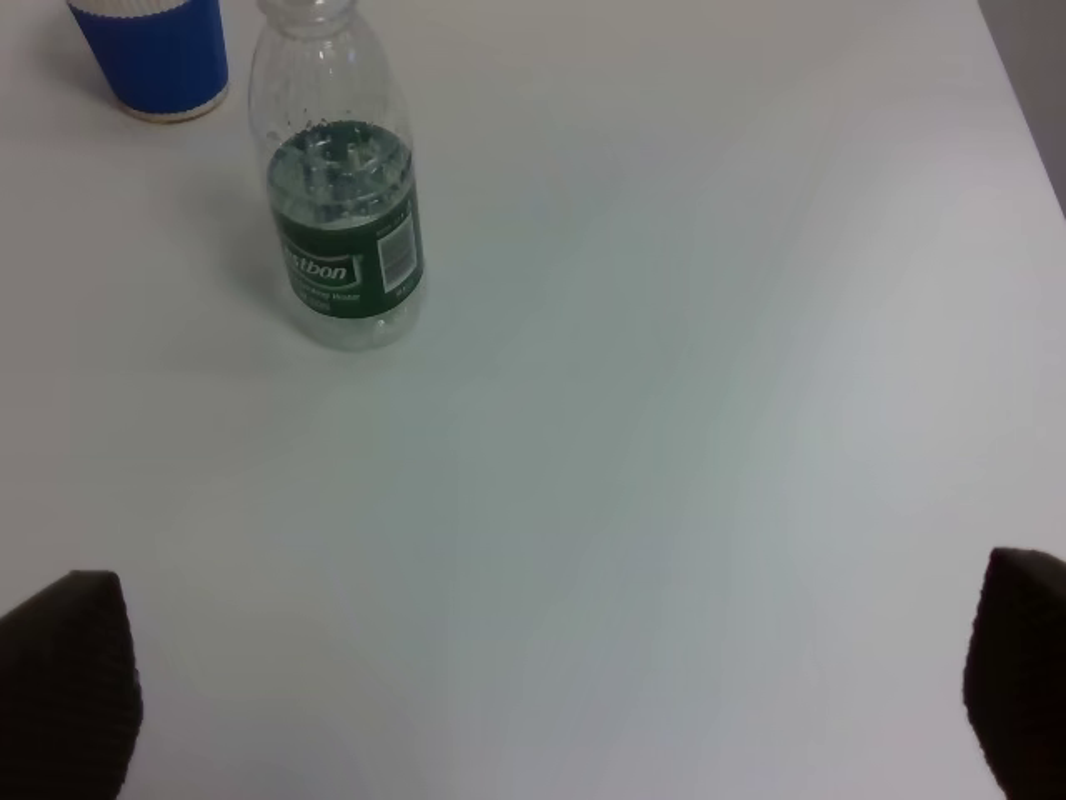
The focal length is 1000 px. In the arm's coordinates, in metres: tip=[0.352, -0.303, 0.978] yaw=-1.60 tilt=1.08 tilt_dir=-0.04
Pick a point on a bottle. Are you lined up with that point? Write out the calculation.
Bottle: pixel (327, 112)
Spot straight below the gripper: below the image
Gap right in the image ~ -0.073 m
Gap up in the image ~ 0.254 m
Image right, in the arm's axes = (cos(yaw), sin(yaw)) = (cos(-1.60), sin(-1.60)) = (-0.029, -1.000)
Image up, in the arm's axes = (-sin(yaw), cos(yaw)) = (1.000, -0.029)
Move = gap right * image right + gap up * image up = -0.073 * (-0.029, -1.000) + 0.254 * (1.000, -0.029) = (0.256, 0.066) m
Target = tip + move = (0.352, -0.303) + (0.256, 0.066) = (0.608, -0.237) m
Distance to move = sqrt(0.256**2 + 0.066**2) = 0.264 m
Lined up (within 0.02 m)? 0.264 >= 0.02, so no
